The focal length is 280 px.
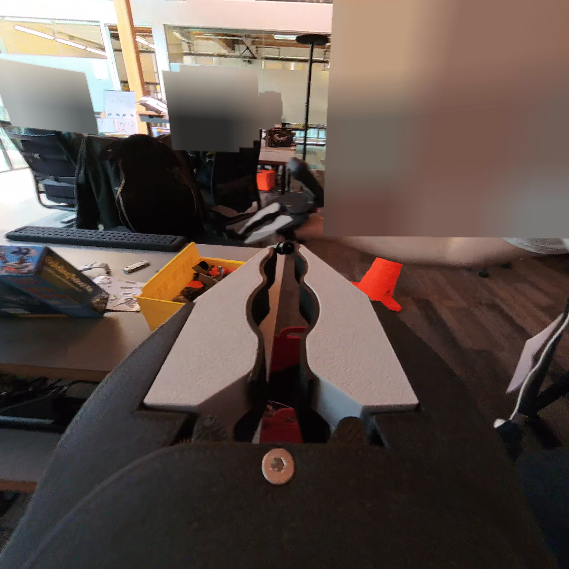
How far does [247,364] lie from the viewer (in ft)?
0.246

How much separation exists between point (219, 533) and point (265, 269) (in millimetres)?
84

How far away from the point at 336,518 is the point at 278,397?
127.2 cm

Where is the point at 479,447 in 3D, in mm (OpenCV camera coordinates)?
(40, 33, 57)

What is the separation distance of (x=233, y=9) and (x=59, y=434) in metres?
6.443

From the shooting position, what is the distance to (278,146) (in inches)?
161.17

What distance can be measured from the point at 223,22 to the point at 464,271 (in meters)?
5.643

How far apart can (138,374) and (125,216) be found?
1.545 metres

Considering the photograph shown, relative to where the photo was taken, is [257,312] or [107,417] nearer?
[107,417]

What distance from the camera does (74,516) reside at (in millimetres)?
46

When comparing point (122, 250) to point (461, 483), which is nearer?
point (461, 483)

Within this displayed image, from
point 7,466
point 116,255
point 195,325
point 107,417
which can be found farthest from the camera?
point 116,255

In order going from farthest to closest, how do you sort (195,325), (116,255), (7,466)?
1. (116,255)
2. (7,466)
3. (195,325)

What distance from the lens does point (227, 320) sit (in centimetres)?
8.9

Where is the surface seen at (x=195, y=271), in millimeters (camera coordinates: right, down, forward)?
(-253, -37, 785)

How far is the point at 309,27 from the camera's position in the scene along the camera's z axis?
4627mm

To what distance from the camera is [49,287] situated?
1.620 feet

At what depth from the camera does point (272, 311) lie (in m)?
0.695

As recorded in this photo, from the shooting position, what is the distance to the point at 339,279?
106mm

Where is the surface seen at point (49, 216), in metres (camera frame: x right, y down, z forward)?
(-2.577, -0.749, 3.034)

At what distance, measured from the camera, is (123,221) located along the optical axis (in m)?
1.411

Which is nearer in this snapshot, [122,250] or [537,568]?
[537,568]

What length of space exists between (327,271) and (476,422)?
6.5 cm
